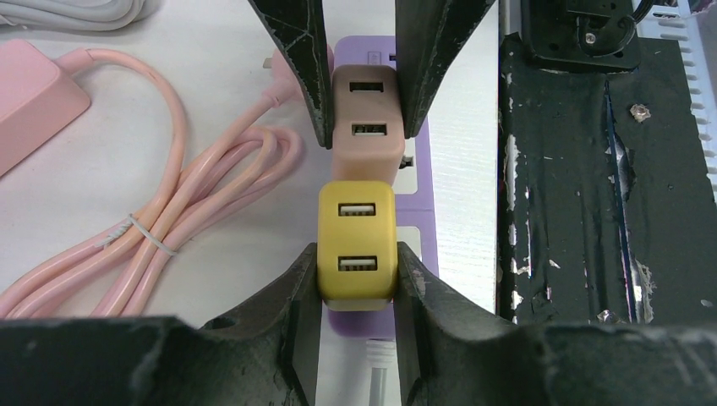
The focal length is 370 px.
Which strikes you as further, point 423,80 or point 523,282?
point 523,282

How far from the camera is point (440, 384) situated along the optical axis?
6.2cm

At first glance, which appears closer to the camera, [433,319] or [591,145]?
[433,319]

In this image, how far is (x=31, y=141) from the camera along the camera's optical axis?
0.660 ft

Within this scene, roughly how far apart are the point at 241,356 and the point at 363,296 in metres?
0.069

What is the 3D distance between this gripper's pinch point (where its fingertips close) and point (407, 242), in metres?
0.025

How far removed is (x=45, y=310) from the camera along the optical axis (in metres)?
0.168

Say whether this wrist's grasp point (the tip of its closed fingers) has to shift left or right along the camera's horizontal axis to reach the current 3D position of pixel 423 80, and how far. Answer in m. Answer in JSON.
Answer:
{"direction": "right", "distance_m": 0.020}

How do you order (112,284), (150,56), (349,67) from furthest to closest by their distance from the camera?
(150,56) > (112,284) > (349,67)

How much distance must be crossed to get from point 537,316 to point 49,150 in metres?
0.283

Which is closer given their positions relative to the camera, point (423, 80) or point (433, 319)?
point (433, 319)

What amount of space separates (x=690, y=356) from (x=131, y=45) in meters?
0.295

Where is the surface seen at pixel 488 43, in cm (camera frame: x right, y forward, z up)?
(8.2, 24.1, 10.6)

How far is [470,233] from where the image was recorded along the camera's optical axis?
196 millimetres

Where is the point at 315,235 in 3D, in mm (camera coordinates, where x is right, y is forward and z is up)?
(-26, 194, -17)

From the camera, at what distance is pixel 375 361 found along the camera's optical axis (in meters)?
0.174

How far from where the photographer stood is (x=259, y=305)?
85 millimetres

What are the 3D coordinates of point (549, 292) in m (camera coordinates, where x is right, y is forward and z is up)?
(0.094, 0.185, -0.045)

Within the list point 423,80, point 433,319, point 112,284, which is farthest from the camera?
point 112,284

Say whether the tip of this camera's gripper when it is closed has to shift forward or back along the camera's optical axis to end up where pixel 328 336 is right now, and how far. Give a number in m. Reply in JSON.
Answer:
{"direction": "forward", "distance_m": 0.028}

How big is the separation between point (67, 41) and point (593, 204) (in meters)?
0.339

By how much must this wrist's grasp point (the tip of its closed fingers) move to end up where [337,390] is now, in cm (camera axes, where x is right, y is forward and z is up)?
(-1.0, 2.0, -6.8)

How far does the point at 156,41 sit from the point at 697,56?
352 millimetres

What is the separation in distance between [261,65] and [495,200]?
165 mm

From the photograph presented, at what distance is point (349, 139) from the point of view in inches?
4.97

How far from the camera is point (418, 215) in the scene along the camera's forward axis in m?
0.167

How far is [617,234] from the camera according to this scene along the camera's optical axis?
0.195 metres
